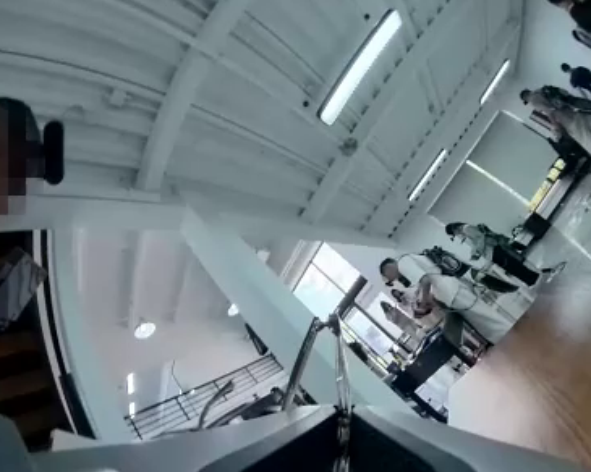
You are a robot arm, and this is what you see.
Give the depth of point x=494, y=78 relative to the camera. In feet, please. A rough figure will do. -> Around 10 feet.
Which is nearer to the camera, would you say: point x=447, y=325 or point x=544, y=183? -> The closer one is point x=447, y=325.
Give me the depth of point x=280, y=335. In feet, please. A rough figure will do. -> Close to 4 feet.
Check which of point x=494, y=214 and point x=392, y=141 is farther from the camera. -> The farther one is point x=494, y=214.
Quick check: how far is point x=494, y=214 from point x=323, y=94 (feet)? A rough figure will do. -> That's roughly 14 feet.
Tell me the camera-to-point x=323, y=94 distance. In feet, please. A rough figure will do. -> Approximately 7 feet.
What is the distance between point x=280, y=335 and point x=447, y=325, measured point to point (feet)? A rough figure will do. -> Approximately 4 feet.
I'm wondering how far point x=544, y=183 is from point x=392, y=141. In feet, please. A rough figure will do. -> Straight line: 12 feet.
